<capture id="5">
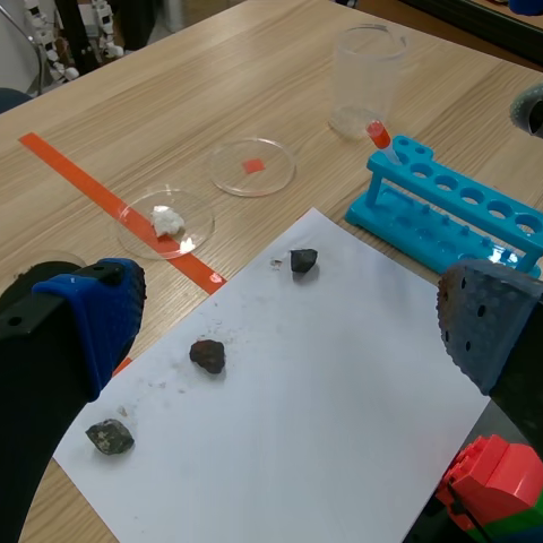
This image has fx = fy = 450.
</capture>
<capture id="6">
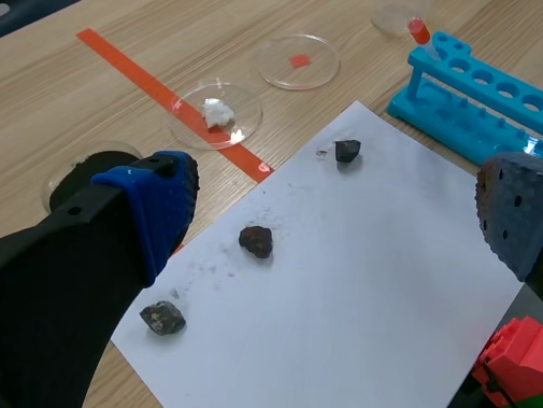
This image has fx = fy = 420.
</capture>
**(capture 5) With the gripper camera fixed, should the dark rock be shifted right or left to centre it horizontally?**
Right.

